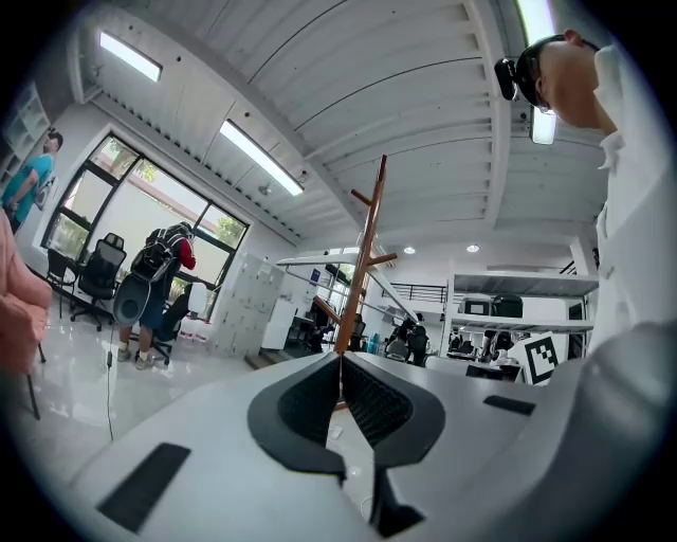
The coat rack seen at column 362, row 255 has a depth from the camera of 1.4 feet.
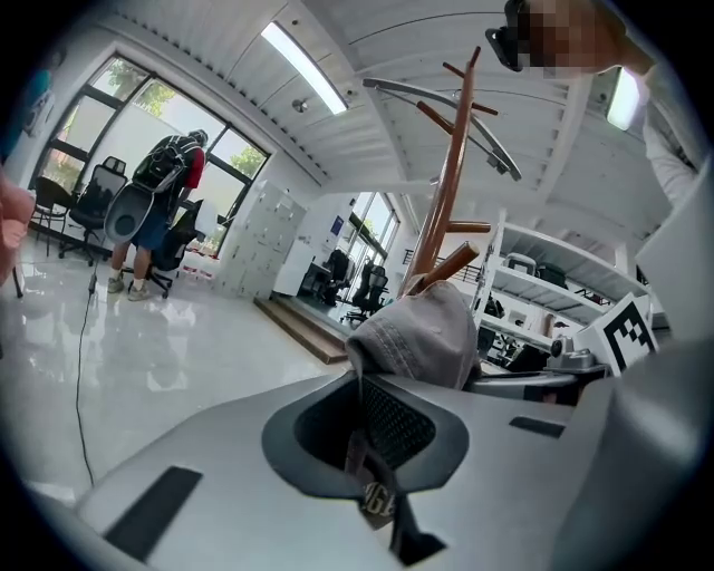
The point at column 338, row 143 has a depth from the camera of 7.3 feet.
